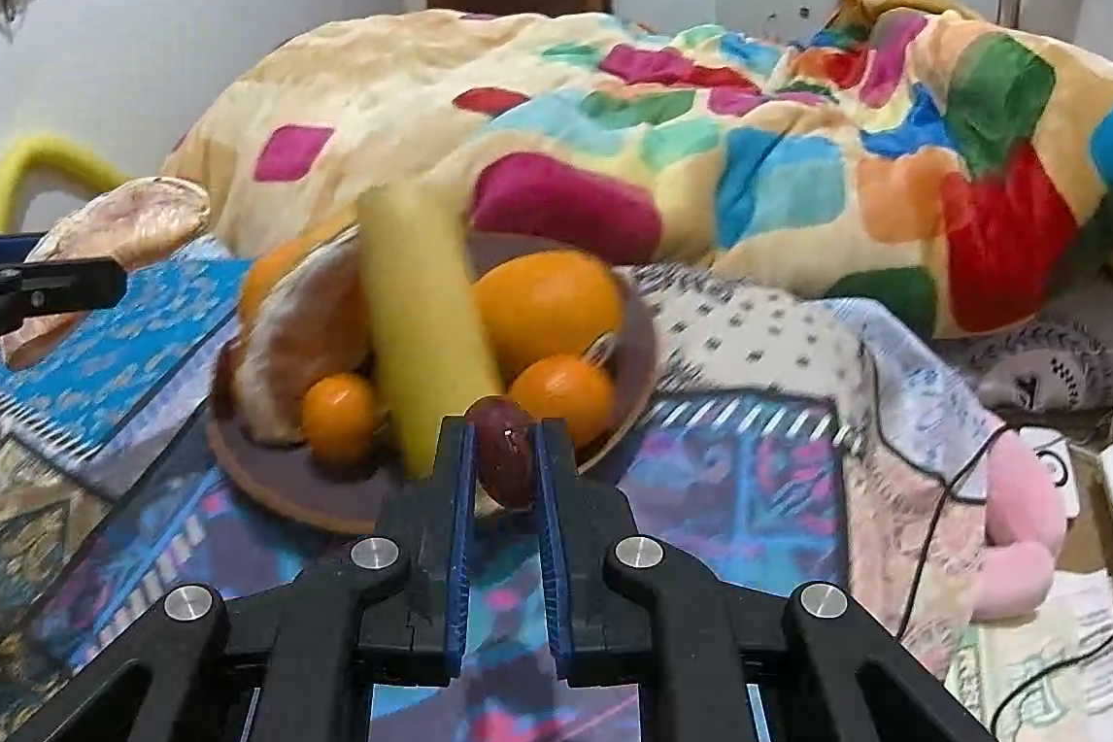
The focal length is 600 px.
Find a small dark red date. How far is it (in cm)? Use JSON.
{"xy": [509, 451], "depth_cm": 11.7}
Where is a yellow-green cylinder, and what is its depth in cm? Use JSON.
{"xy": [426, 320], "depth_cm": 18.6}
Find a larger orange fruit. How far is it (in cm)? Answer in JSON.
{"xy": [548, 297], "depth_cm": 22.2}
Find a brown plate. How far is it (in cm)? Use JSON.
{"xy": [281, 485], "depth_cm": 20.2}
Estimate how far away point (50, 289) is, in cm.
15.3
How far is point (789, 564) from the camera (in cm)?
16.3
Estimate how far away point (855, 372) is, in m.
0.251
